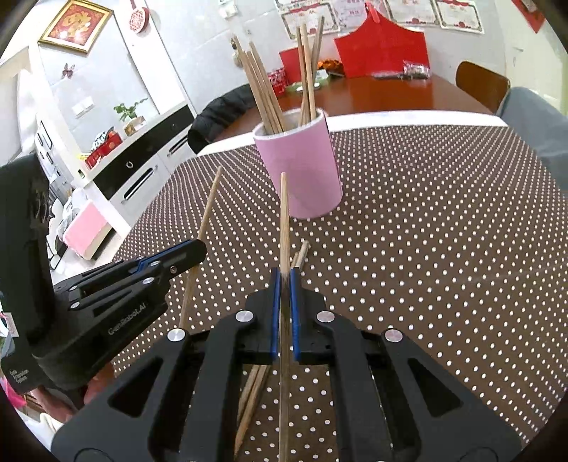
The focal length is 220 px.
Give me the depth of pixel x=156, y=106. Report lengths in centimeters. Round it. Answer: Its depth is about 134 cm.
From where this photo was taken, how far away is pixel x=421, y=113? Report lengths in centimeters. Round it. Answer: It's roughly 36 cm from the lens.
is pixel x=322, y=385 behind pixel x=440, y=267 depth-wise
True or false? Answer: false
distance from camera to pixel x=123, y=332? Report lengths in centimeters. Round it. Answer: The depth is 6 cm.
